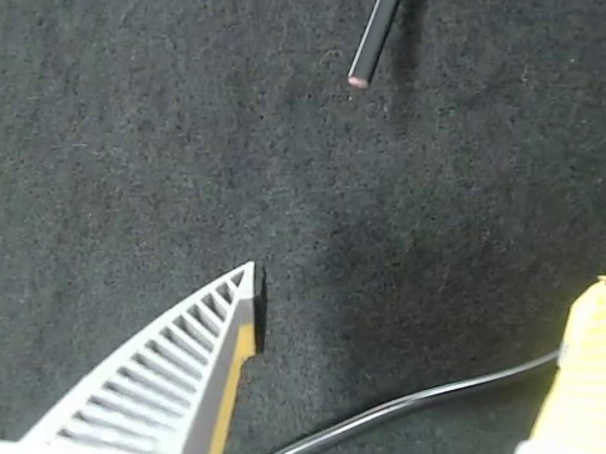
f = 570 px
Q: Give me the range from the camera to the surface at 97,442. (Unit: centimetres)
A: 8.1 centimetres.
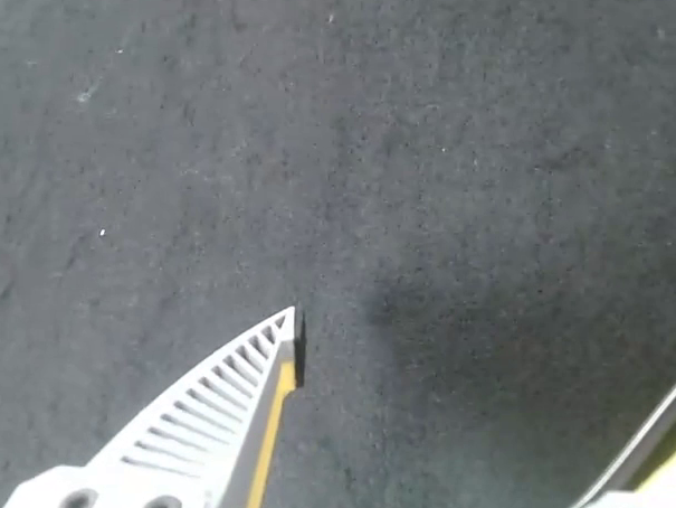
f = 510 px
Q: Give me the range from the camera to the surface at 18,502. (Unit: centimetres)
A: 7.1 centimetres.
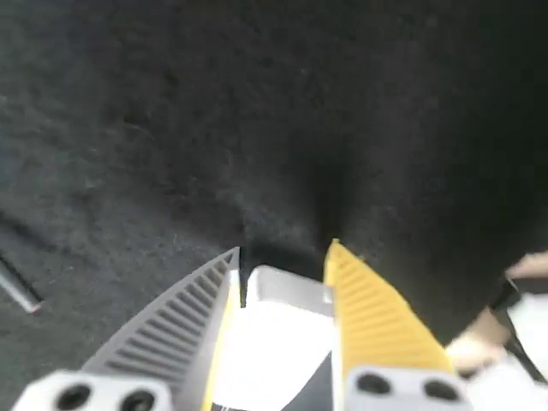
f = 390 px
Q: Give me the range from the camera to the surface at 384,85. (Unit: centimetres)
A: 10.9 centimetres.
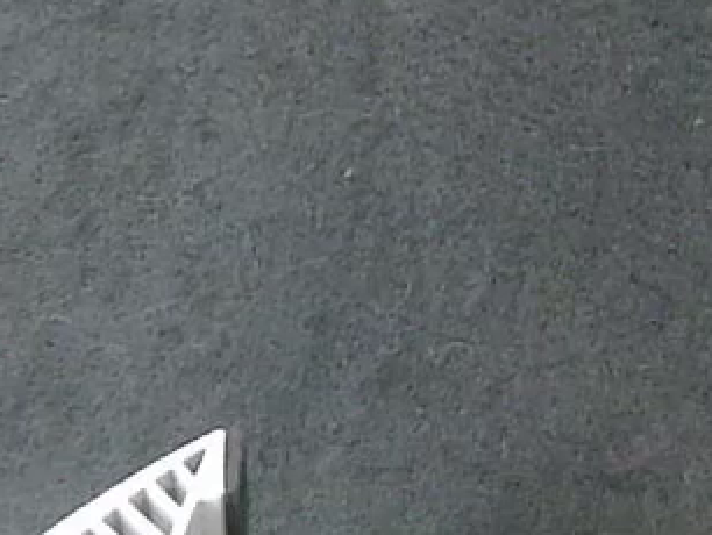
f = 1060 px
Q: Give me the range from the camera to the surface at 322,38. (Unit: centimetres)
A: 23.0 centimetres.
